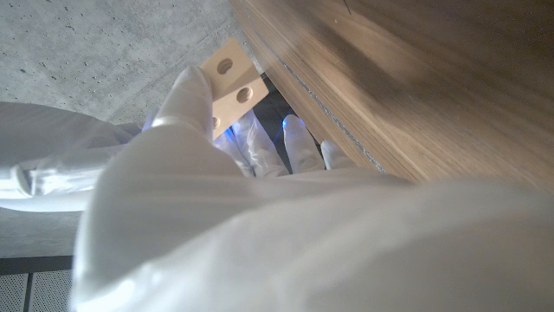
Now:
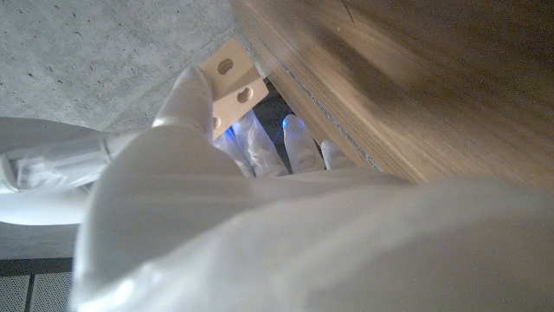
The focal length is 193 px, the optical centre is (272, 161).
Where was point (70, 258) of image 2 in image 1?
[69, 257]
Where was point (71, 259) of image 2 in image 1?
[70, 258]
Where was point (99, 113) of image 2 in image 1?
[94, 110]
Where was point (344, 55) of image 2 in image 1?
[342, 47]
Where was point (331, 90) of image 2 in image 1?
[329, 84]
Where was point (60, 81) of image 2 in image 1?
[53, 77]
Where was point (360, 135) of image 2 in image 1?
[358, 129]
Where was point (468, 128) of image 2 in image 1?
[465, 120]
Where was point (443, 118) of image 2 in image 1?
[440, 110]
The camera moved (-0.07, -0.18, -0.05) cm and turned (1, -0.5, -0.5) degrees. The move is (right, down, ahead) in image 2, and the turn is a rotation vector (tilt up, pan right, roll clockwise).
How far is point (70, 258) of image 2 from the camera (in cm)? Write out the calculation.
Match in image 1: (69, 257)
Lens distortion: small, but non-square pixels can throw off triangulation
Estimated depth ≈ 118.9 cm
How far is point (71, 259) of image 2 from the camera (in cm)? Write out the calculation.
Match in image 1: (70, 258)
Lens distortion: small, but non-square pixels can throw off triangulation
Estimated depth ≈ 119.1 cm
